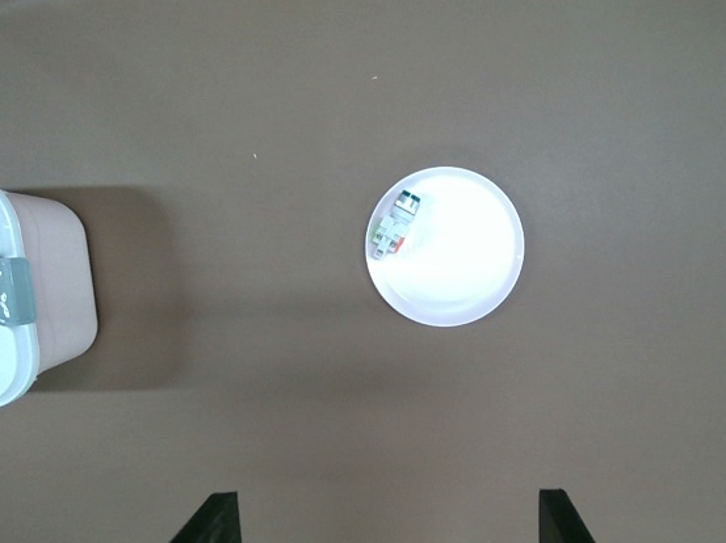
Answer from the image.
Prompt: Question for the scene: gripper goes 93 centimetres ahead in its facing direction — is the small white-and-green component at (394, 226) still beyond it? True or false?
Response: false

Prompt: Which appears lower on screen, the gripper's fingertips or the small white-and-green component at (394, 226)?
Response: the gripper's fingertips

